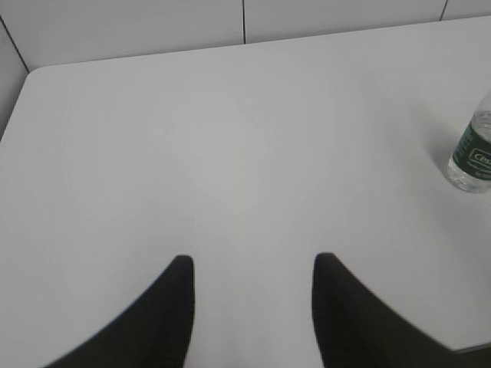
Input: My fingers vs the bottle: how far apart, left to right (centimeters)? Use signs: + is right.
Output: +24.5
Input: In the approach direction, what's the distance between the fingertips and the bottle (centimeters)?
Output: 30.1
